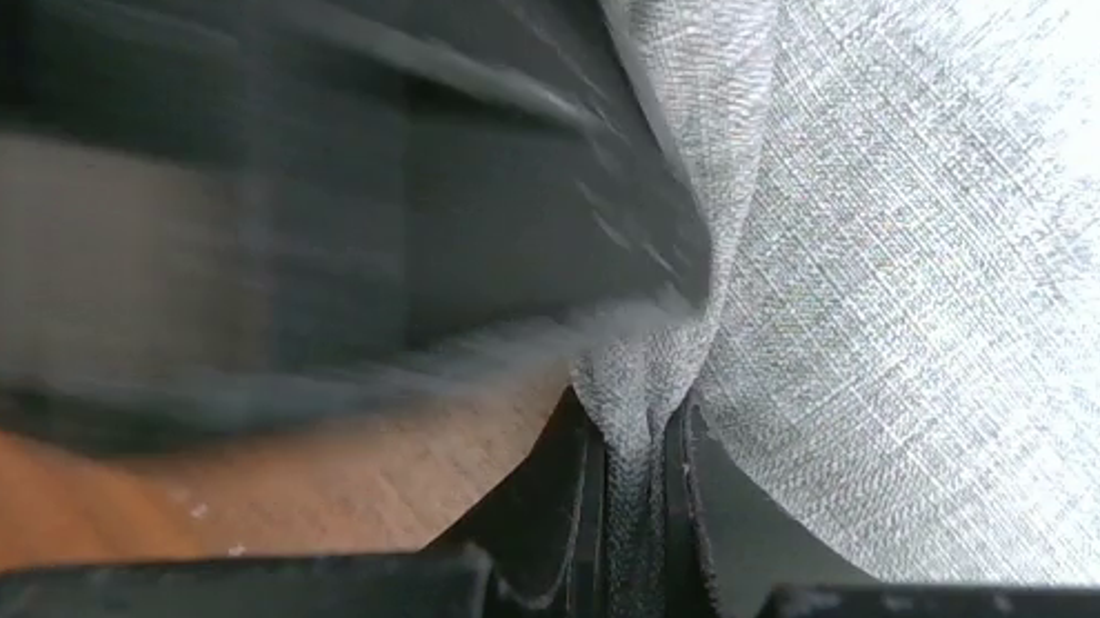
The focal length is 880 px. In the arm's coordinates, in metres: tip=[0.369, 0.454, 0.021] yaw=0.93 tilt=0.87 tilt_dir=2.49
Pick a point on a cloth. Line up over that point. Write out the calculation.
Cloth: pixel (987, 21)
Where the gripper would land: (638, 404)
Error right in the image: about 0.059 m
Error up in the image: about 0.066 m
Image right, in the arm's axes = (cos(yaw), sin(yaw)) = (cos(0.93), sin(0.93)) = (0.598, 0.802)
Image up, in the arm's axes = (-sin(yaw), cos(yaw)) = (-0.802, 0.598)
Move = error right * image right + error up * image up = 0.059 * (0.598, 0.802) + 0.066 * (-0.802, 0.598) = (-0.018, 0.087) m
Goal = tip + move = (0.369, 0.454) + (-0.018, 0.087) = (0.351, 0.541) m
Length of the move = sqrt((-0.018)^2 + 0.087^2) = 0.089 m
Lined up before moving (within 0.02 m)? 0.089 >= 0.02, so no
